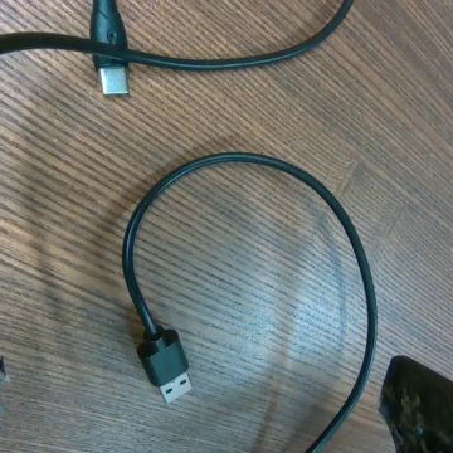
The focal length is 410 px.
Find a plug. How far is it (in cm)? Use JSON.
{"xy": [161, 352], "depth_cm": 14.1}
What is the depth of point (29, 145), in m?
0.120
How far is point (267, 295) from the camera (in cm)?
16.7
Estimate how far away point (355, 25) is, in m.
0.159
